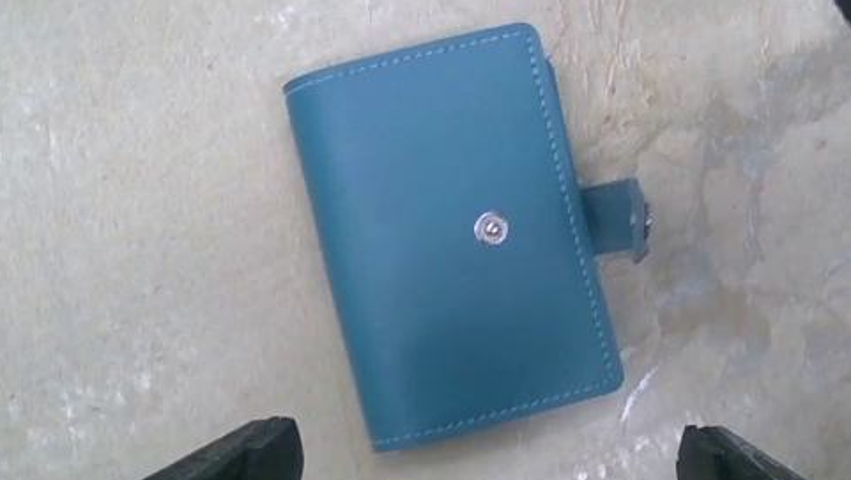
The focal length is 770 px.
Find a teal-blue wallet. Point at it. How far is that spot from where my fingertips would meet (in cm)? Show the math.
Where the fingertips would meet: pixel (488, 438), depth: about 14.8 cm
Teal-blue wallet: pixel (462, 224), depth: about 20.7 cm
Forward = object depth - fingertip depth = 20.7 - 14.8 = 5.9 cm
Right of the fingertips: about -1.0 cm
Down from the fingertips: about -4.8 cm
Total distance = sqrt(forward^2 + right^2 + down^2) = sqrt(5.9^2 + (-1.0)^2 + (-4.8)^2) = 7.7 cm
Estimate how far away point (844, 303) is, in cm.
25.7
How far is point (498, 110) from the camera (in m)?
0.207
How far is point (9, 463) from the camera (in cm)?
21.3
